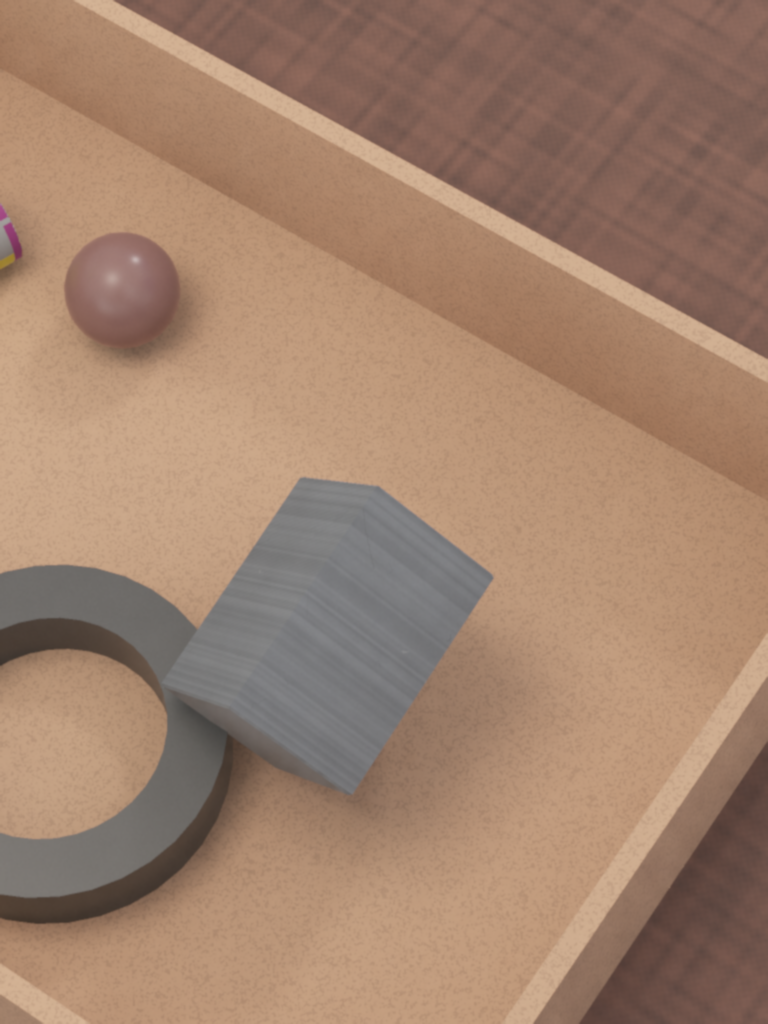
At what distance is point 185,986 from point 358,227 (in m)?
0.268

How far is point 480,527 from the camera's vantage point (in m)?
0.980

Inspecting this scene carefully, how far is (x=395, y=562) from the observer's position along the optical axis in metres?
0.878

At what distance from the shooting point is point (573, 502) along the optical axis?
3.226 ft

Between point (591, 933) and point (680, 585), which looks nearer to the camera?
point (591, 933)

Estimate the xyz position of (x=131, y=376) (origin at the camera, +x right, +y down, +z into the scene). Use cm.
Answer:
(-8.7, -4.7, 101.1)

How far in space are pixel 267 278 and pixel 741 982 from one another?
0.981 feet

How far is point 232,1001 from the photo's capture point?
0.906m

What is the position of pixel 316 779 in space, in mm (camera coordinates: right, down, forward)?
(-21, 81, 891)

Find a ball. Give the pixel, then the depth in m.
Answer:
(122,290), 0.984 m

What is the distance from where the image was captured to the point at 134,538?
3.220ft

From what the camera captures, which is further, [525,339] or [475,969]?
[525,339]

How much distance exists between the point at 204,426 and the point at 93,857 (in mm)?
170

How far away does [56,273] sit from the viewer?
1.031 m

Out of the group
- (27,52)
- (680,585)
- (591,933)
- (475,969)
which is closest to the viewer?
(591,933)

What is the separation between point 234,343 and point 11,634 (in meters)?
0.138

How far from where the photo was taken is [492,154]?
1.053 metres

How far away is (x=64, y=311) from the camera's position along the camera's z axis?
1023mm
